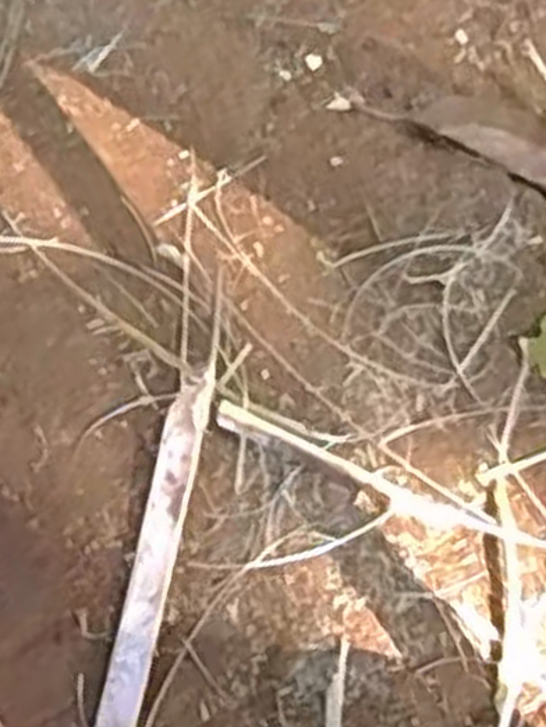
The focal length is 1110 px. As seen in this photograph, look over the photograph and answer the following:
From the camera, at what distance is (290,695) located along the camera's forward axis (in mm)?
462

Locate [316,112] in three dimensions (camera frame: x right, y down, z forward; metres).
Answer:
(0.022, -0.126, 0.576)

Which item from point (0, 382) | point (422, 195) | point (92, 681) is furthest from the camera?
point (422, 195)

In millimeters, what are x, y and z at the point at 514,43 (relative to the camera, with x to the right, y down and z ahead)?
(126, -166, 604)

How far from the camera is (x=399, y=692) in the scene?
46.9 centimetres

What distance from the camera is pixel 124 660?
45.5 centimetres

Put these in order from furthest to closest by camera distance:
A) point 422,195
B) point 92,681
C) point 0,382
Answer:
point 422,195 → point 0,382 → point 92,681

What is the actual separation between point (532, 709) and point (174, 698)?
0.153 meters

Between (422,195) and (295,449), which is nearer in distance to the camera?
(295,449)

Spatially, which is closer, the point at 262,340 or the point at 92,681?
the point at 92,681

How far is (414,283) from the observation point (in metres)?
0.542

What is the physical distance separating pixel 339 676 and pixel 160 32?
13.34 inches

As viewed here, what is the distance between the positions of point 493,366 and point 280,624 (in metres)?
0.160

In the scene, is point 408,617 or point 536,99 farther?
point 536,99

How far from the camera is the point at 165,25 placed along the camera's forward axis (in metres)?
0.592

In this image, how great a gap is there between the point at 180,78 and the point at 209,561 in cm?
25.2

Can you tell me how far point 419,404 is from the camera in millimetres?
525

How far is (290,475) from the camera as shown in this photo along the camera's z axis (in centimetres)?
50.4

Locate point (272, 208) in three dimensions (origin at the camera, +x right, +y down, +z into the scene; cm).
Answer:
(-0.1, -7.5, 55.3)

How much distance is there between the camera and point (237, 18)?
1.953 feet

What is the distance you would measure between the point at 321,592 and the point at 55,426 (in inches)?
5.54

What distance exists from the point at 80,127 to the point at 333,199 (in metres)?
0.132

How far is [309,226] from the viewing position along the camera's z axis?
55.3 centimetres
